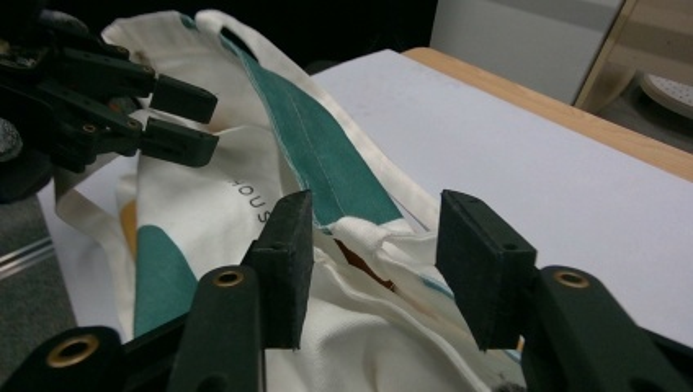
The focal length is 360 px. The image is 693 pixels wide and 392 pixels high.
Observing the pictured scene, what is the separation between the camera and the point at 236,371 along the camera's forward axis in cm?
4.7

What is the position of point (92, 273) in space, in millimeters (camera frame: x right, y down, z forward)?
(-197, 61, 274)

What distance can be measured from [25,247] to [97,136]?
54.57 inches

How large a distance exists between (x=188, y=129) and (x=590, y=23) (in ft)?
4.639

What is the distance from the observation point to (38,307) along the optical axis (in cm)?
102.3

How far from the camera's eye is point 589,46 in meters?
1.194

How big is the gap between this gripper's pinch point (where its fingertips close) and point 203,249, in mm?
175

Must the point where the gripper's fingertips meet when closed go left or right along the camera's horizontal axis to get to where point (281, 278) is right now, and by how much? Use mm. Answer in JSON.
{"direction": "left", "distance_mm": 22}

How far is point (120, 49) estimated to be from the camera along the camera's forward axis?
0.762 ft

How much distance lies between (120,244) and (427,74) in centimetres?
43.3

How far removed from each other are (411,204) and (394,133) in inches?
4.77

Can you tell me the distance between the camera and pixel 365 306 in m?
0.203

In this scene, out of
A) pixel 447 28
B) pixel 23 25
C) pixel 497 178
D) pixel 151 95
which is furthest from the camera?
pixel 447 28

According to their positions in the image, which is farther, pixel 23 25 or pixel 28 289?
pixel 28 289

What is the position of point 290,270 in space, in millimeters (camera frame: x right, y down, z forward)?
(-11, 15, 72)

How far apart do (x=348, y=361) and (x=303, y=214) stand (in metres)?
0.136

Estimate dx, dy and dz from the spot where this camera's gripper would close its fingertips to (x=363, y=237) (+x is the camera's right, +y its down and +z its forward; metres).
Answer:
(0.002, 0.018, 0.097)

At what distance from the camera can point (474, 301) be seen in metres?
0.080

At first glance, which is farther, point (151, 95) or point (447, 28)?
point (447, 28)

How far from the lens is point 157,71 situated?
10.86 inches

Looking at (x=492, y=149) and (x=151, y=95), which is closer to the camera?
(x=151, y=95)

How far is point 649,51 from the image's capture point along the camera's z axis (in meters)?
1.106

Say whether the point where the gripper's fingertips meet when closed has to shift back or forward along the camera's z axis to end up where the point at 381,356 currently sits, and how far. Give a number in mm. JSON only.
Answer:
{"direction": "forward", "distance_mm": 84}

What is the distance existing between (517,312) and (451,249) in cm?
2.3

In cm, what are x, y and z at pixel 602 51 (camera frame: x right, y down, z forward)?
(85.7, -48.3, 117.8)

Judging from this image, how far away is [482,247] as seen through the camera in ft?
0.246

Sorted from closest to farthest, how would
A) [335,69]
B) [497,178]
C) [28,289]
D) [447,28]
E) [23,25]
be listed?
1. [23,25]
2. [497,178]
3. [335,69]
4. [28,289]
5. [447,28]
